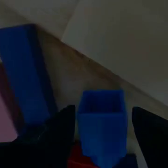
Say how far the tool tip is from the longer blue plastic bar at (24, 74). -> roughly 0.062 m
